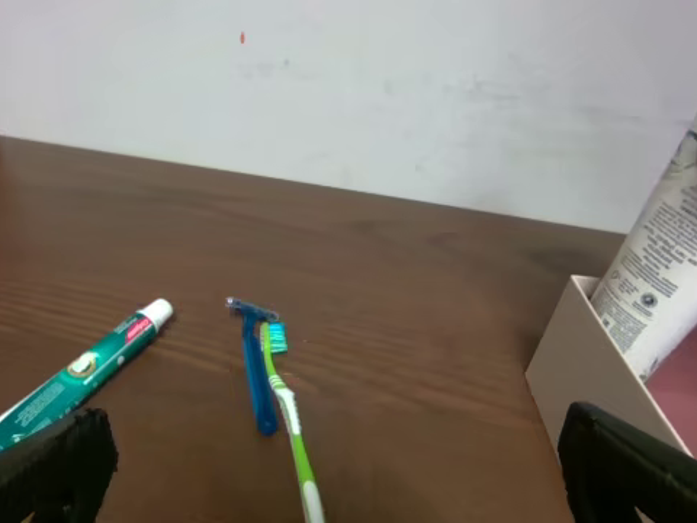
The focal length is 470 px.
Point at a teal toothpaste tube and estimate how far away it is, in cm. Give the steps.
Position in the image: (66, 391)
Endpoints: (60, 370), (83, 400)
Size in pixels = sqrt((83 - 60)^2 + (400 - 370)^2) = 38 px
True size ≈ 2.3 cm
Depth = focal length * true size / size in pixels = 470 * 2.3 / 38 = 28.4 cm
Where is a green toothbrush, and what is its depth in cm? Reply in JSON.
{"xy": [272, 331], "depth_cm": 35.5}
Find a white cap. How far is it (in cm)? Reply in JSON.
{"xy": [159, 310], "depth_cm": 34.6}
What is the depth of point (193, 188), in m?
0.58
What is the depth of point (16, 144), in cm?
63.8
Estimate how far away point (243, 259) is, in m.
0.46
